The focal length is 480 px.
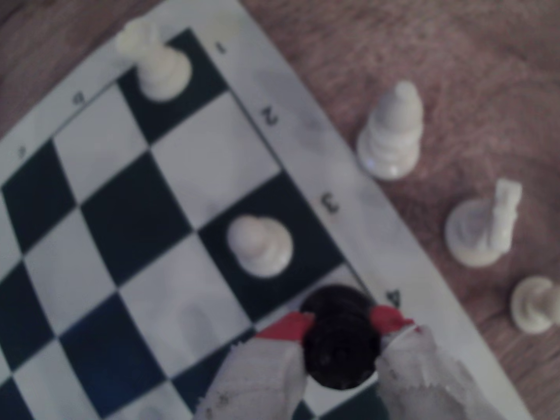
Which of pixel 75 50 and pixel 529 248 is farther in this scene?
pixel 75 50

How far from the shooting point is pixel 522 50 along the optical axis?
0.524 ft

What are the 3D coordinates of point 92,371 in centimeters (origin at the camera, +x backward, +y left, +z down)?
(-16.0, 7.4, 6.1)

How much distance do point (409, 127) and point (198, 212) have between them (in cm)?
7.8

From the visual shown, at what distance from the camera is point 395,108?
0.122 meters

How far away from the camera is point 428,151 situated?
0.158m

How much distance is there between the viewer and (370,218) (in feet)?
0.511

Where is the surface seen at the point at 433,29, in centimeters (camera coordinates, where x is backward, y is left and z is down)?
(-16.7, -5.8, -7.1)

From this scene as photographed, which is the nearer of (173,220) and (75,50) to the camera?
(173,220)

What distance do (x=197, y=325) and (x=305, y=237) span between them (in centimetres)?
4.7

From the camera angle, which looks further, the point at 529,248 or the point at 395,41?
the point at 395,41

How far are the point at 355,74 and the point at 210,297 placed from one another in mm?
94

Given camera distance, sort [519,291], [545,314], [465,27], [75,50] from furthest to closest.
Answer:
1. [75,50]
2. [465,27]
3. [519,291]
4. [545,314]

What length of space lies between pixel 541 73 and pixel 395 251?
9.3 centimetres

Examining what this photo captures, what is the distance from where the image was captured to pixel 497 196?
0.380 ft

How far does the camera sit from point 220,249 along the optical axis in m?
0.162

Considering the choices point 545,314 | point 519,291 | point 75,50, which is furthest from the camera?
point 75,50

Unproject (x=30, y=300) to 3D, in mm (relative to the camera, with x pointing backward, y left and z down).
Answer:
(-170, 106, 37)

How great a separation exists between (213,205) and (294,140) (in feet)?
0.118

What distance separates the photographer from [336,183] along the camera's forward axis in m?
0.160

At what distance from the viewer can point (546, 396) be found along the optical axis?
0.437 feet

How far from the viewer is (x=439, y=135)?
158mm
